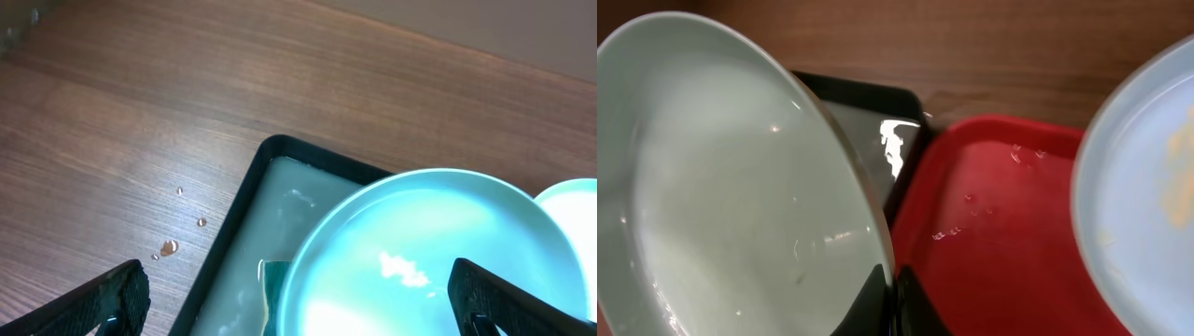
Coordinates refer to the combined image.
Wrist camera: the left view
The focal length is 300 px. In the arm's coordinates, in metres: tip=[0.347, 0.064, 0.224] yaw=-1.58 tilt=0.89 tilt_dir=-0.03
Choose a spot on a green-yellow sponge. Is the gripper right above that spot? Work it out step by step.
Green-yellow sponge: at (271, 291)
Going straight down, the gripper lands at: (289, 298)
Offset right in the picture ≈ -0.018 m
Offset up in the picture ≈ 0.006 m
Picture right, in the arm's axes = (cos(yaw), sin(yaw)) = (cos(-1.58), sin(-1.58)) = (-0.009, -1.000)
Picture up, in the arm's axes = (-sin(yaw), cos(yaw)) = (1.000, -0.009)
Move = offset right * picture right + offset up * picture up = -0.018 * (-0.009, -1.000) + 0.006 * (1.000, -0.009) = (0.006, 0.018) m
Goal = tip + move = (0.347, 0.064) + (0.006, 0.018) = (0.353, 0.082) m
Distance to move = sqrt(0.006^2 + 0.018^2) = 0.019 m
Lined up (within 0.02 m)? 0.019 < 0.02, so yes
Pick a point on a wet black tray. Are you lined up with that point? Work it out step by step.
Wet black tray: at (244, 200)
Going straight down, the gripper lands at: (289, 298)
Offset right in the picture ≈ -0.052 m
Offset up in the picture ≈ 0.099 m
Picture right, in the arm's axes = (cos(yaw), sin(yaw)) = (cos(-1.58), sin(-1.58)) = (-0.009, -1.000)
Picture up, in the arm's axes = (-sin(yaw), cos(yaw)) = (1.000, -0.009)
Move = offset right * picture right + offset up * picture up = -0.052 * (-0.009, -1.000) + 0.099 * (1.000, -0.009) = (0.099, 0.051) m
Goal = tip + move = (0.347, 0.064) + (0.099, 0.051) = (0.446, 0.115) m
Distance to move = sqrt(0.099^2 + 0.051^2) = 0.111 m
Lined up (within 0.02 m)? 0.111 >= 0.02, so no
